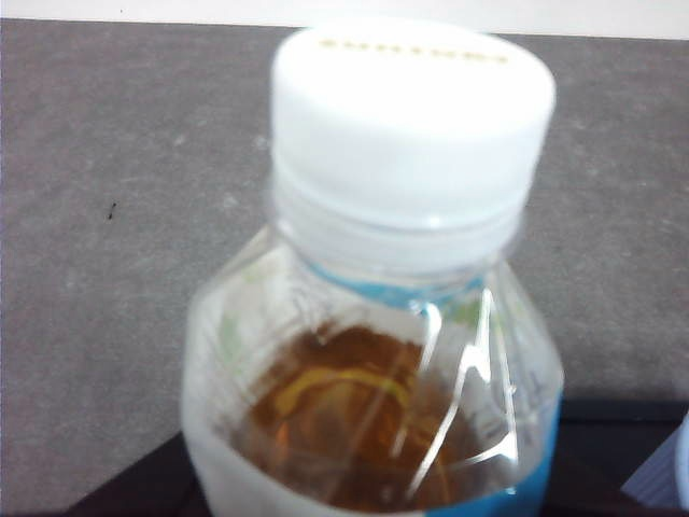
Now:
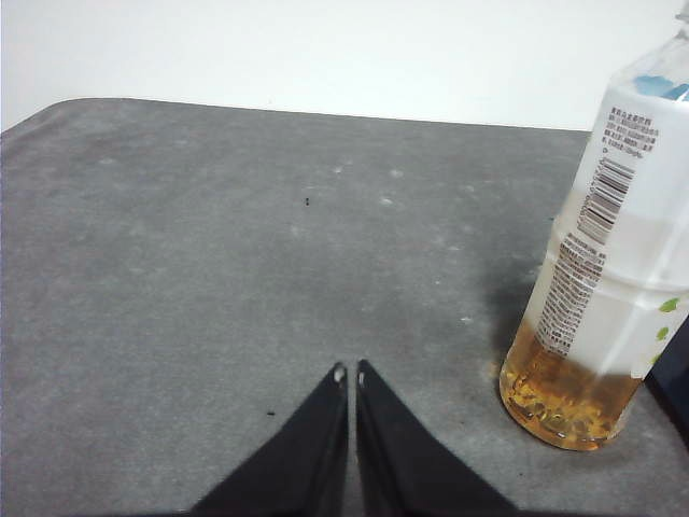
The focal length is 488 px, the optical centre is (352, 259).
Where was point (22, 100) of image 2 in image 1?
out of view
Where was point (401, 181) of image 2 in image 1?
[264, 158]
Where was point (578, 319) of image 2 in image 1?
out of view
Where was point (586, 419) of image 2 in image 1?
out of view
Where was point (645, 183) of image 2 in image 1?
out of view
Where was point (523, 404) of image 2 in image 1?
out of view
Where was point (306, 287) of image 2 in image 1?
[47, 404]
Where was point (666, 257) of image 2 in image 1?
out of view
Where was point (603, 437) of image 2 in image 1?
out of view
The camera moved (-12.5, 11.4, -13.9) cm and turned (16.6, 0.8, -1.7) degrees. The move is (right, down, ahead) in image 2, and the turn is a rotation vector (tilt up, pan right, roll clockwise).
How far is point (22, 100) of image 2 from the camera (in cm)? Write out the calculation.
In image 1: out of view, so can't triangulate
Depth by eye: about 67.9 cm
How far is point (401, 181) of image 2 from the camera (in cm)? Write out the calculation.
In image 1: (264, 158)
Lens distortion: small
Without the rotation = (264, 158) rotated by (-16.6, -0.8, 1.7) degrees = (259, 298)
Shift in x = 259 - 401 = -142 px
Pixels from centre = 259 - 352 = -93 px
Depth = (focal length * move right - pixels from centre * move ahead) / shift = (488 * (-12.5) - (-93) * (-13.9)) / (-142) = (-6100 - 1292.7) / (-142) = -7392.7 / (-142) = 52.1 cm
